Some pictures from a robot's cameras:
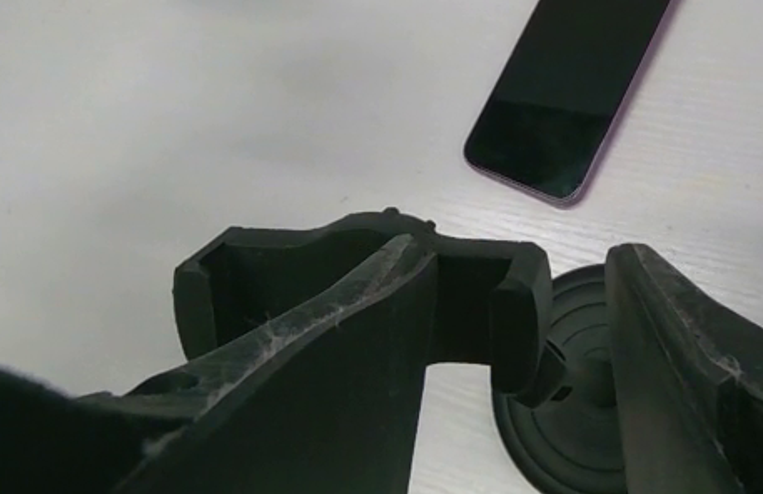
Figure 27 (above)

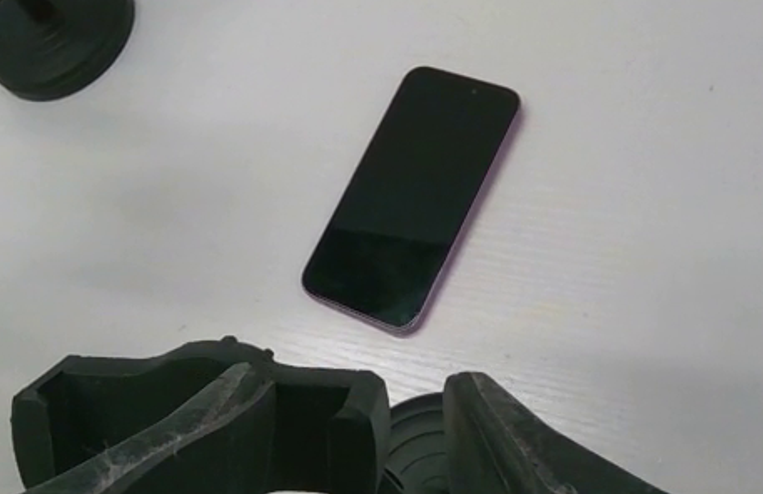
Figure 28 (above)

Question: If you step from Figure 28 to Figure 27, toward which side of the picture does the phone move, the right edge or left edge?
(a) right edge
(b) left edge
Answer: a

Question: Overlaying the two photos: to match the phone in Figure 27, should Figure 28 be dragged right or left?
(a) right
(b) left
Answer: a

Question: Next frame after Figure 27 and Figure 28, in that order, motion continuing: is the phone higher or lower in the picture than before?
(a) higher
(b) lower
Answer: b

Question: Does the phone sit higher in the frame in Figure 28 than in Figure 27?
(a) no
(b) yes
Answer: a

